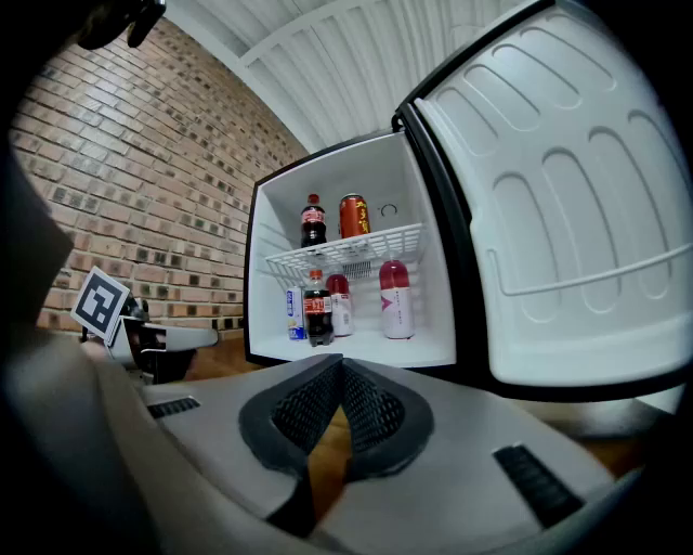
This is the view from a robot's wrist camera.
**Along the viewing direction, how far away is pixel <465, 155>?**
It's roughly 5.5 inches from the lens.

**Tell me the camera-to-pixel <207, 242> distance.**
Pixel <207, 242> sits about 22.5 inches away.

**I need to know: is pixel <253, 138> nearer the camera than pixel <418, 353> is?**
nope

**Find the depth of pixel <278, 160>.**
Approximately 40.2 inches.

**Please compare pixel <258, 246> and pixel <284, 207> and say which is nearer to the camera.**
Pixel <258, 246> is nearer the lens.

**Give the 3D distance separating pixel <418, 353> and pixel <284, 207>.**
That's roughly 19.4 inches.

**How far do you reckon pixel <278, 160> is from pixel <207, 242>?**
Around 33.2 inches, point to point.

